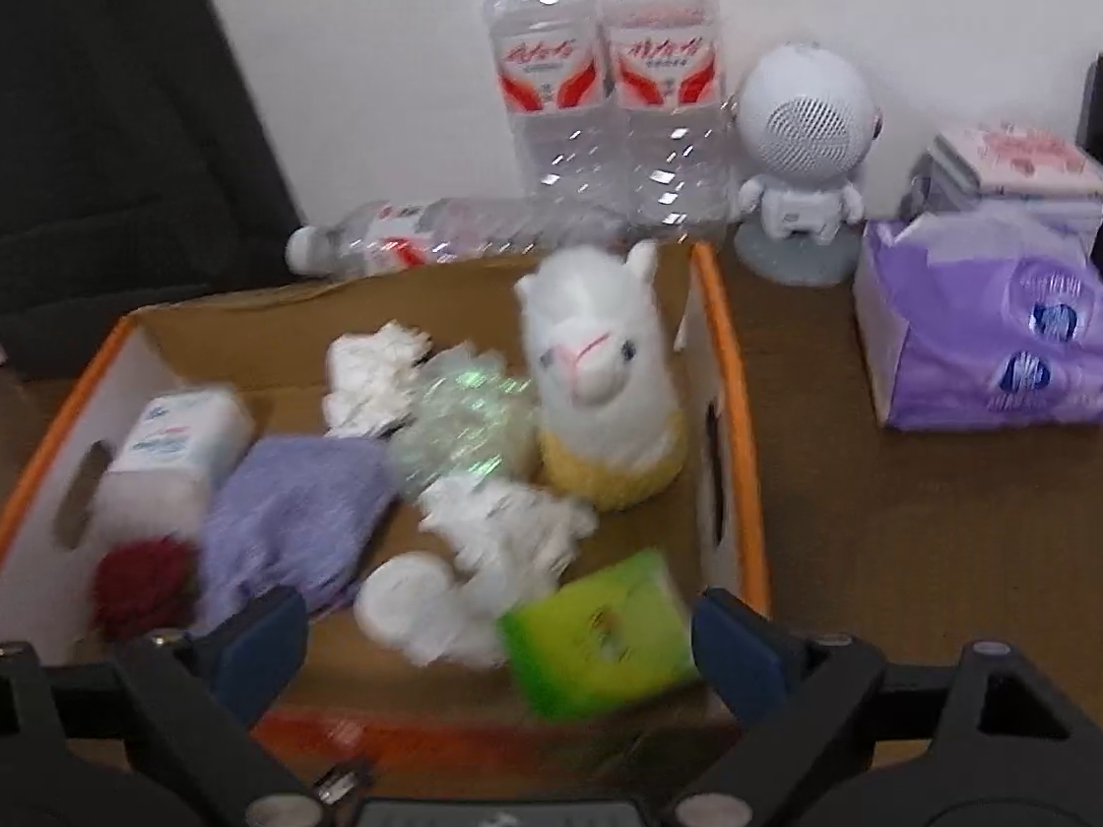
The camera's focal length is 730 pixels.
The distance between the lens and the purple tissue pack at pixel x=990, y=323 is 27.2 cm.
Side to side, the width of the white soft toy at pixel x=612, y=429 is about 4.7 cm.
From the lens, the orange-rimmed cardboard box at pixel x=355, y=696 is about 27.4 cm away.
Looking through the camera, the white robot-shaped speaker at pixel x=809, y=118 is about 33.0 cm away.
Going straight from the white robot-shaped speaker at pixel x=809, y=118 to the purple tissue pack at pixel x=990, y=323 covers 14.0 cm.
